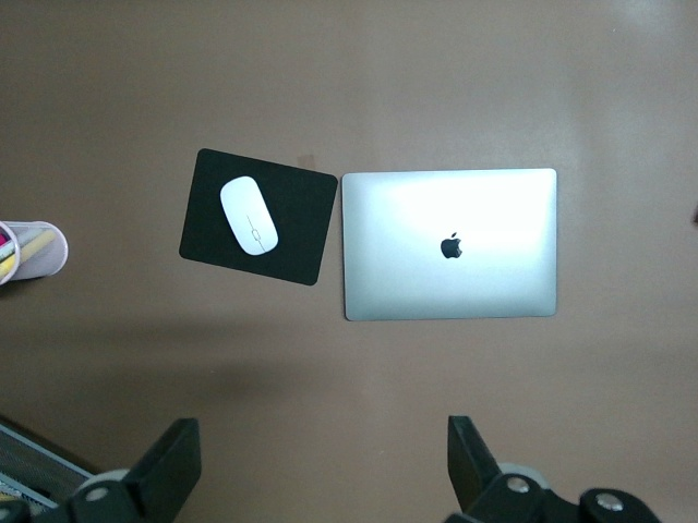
1. Less than 100 cm from the camera: is that where the laptop at pixel (x=450, y=244) is?
Yes
2. Less than 42 cm from the camera: is that where the surface at (x=82, y=424) is?
No
3. Less than 200 cm from the camera: is that where the surface at (x=670, y=402) is?
Yes
4. Less than 50 cm from the camera: is that where the surface at (x=663, y=328) is?
No
5. Less than 140 cm from the camera: is that where the surface at (x=86, y=26) is?
Yes
6. Less than 26 cm from the camera: is that where the surface at (x=10, y=374) is?
No
7. What depth does the camera see the surface at (x=292, y=61) at? Round it. Answer in a sentence.
From the viewpoint of this photo, the surface at (x=292, y=61) is 59 cm away.
8. Judging from the image, how far is the laptop at pixel (x=450, y=244) from the surface at (x=670, y=402)? Round it. Answer in a sentence.
Between the laptop at pixel (x=450, y=244) and the surface at (x=670, y=402), the distance is 40 cm.
